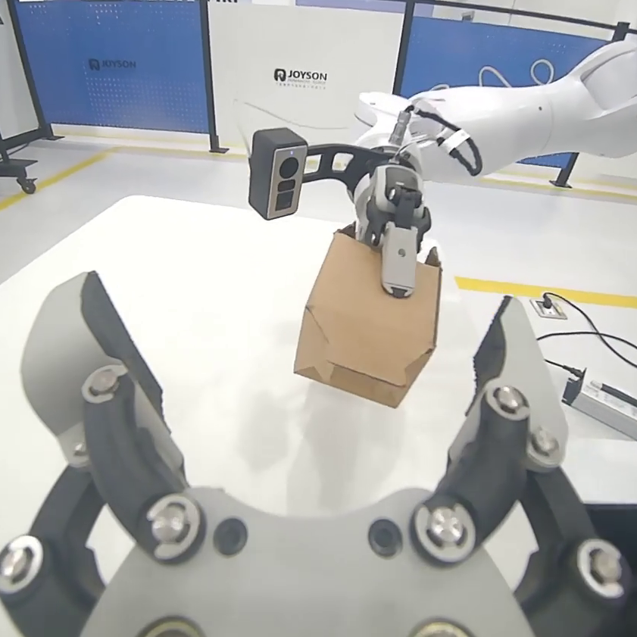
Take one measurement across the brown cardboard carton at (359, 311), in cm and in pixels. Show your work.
Real span ≈ 8.0 cm
Edge pixels: (310, 295), (435, 336)
Apparent span = √((435 − 310)² + (336 − 295)²) = 132 px
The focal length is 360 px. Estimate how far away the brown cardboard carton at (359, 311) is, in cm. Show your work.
Depth = focal length × real span ÷ apparent span = 360 × 8.0 ÷ 132 = 21.8 cm
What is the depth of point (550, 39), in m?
2.368
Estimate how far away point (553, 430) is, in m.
0.081
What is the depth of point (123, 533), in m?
0.235
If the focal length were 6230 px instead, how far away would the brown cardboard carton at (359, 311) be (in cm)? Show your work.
Depth = focal length × real span ÷ apparent span = 6230 × 8.0 ÷ 132 = 377.6 cm
